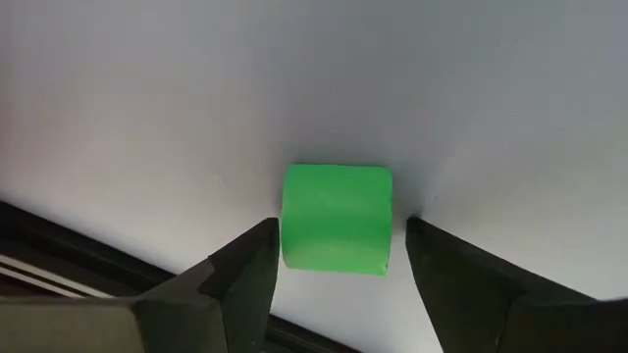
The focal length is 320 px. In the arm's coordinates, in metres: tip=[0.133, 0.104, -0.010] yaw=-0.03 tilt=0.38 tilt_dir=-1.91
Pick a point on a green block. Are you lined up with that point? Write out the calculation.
Green block: at (337, 218)
Where the gripper would land: (345, 234)
Error right in the picture ≈ -0.004 m
Error up in the picture ≈ 0.020 m
Picture right, in the arm's axes = (cos(yaw), sin(yaw)) = (cos(-0.03), sin(-0.03)) = (1.000, -0.030)
Picture up, in the arm's axes = (-sin(yaw), cos(yaw)) = (0.030, 1.000)
Move = error right × picture right + error up × picture up = -0.004 × (1.000, -0.030) + 0.020 × (0.030, 1.000) = (-0.003, 0.020) m
Target = tip + move = (0.133, 0.104) + (-0.003, 0.020) = (0.130, 0.124) m
Length of the move = √((-0.003)² + 0.020²) = 0.02022 m
Lined up (within 0.02 m)? 0.02022 ≥ 0.02, so no
